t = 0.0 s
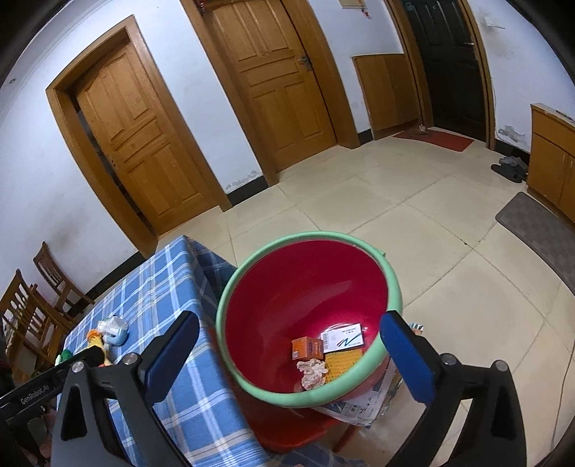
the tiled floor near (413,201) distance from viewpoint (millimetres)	1090
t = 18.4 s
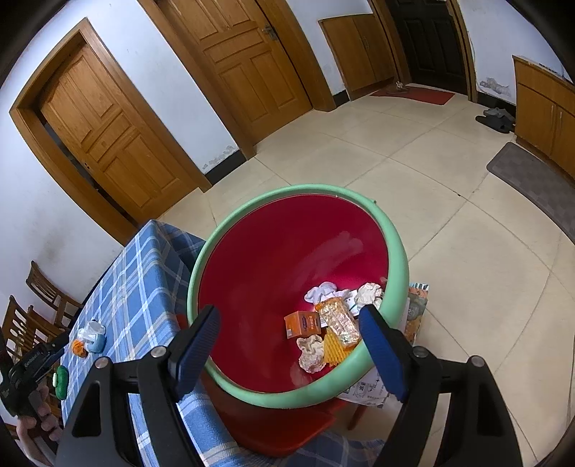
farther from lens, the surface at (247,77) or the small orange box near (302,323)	surface at (247,77)
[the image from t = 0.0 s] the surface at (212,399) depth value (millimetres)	172
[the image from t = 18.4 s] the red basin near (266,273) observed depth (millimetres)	356
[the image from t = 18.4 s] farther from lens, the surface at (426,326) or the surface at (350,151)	surface at (350,151)
